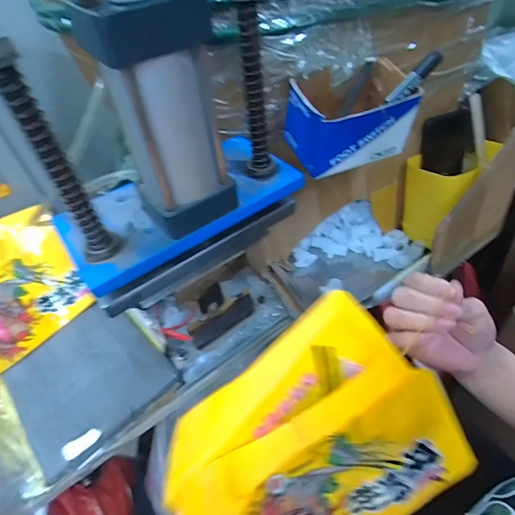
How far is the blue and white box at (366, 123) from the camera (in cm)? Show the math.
Edges: (285, 116), (416, 116)
Real size ≈ 14.6 cm
Size in the image = 416 - 285 = 131 px
Focal length ≈ 350 px
Distance = focal length * real size / size in the image = 350 * 14.6 / 131 = 39.0 cm
